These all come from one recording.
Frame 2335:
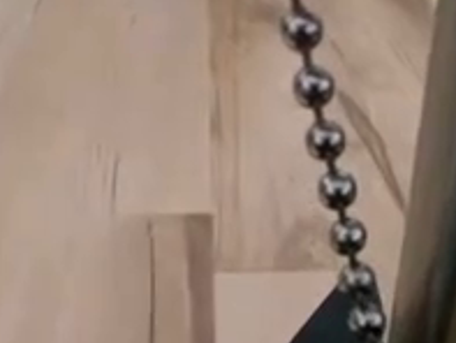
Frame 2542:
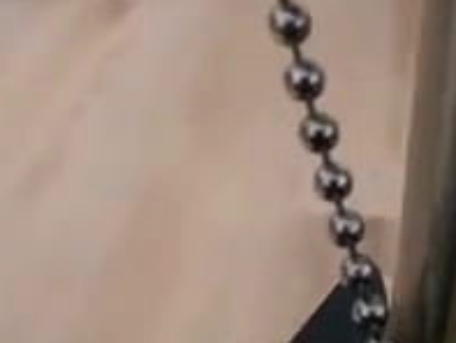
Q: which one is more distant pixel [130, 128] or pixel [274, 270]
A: pixel [130, 128]
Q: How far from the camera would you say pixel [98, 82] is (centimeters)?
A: 31.9
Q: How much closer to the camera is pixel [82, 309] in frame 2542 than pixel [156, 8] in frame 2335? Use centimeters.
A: 16.9
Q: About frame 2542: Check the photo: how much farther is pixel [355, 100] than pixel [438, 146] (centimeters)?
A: 25.3
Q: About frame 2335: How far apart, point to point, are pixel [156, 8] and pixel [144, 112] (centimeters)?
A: 10.2
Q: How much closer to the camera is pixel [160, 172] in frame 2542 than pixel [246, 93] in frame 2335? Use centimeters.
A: 5.0
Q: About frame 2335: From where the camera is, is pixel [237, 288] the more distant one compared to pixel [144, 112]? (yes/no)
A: No.
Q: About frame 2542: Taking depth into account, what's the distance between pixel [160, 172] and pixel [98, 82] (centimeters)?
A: 6.6
